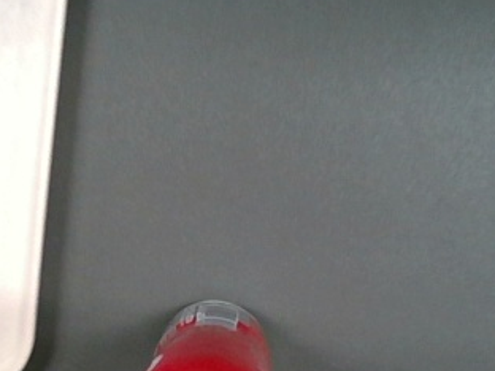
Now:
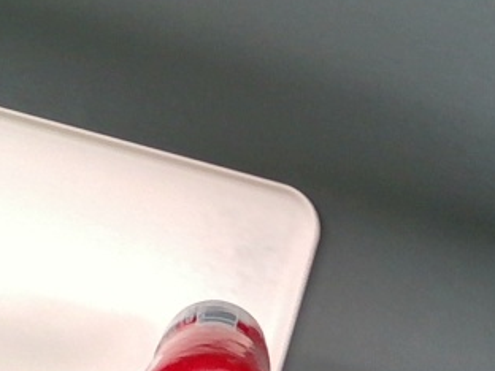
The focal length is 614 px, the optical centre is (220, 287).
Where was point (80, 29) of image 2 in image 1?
out of view
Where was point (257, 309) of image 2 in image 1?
[11, 49]
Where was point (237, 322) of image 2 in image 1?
moved
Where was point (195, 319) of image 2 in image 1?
moved
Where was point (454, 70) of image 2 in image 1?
out of view
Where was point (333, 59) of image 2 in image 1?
out of view
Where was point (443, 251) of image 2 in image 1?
out of view
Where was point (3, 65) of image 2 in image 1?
out of view
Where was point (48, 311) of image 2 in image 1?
out of view
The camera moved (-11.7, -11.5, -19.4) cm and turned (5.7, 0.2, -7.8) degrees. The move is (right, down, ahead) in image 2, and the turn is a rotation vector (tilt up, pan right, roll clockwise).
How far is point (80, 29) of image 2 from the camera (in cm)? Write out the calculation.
Same point in image 1: out of view, so can't triangulate
Depth by eye ~ 48.9 cm
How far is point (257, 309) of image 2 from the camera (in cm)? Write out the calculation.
Same point in image 1: (11, 49)
Lens distortion: small
Without the rotation = (11, 49) rotated by (-5.7, -0.2, 7.8) degrees = (45, 91)
Parallax in y = 91 - 309 = -218 px
Pixels from centre = 91 - 287 = -196 px
Depth = (focal length * move down - pixels from centre * move ahead) / parallax = (614 * (-11.5) - (-196) * (-19.4)) / (-218) = (-7061 - 3802.4) / (-218) = -10863.4 / (-218) = 49.8 cm
